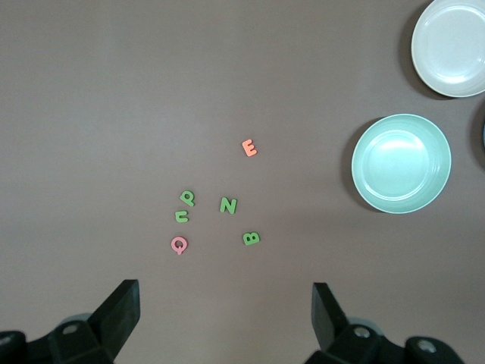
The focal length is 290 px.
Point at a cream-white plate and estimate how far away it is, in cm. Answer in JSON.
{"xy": [451, 47], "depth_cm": 57.1}
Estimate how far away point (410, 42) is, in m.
0.577
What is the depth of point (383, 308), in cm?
64.1
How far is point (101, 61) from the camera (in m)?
0.587
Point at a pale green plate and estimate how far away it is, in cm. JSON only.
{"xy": [400, 162], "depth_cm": 59.9}
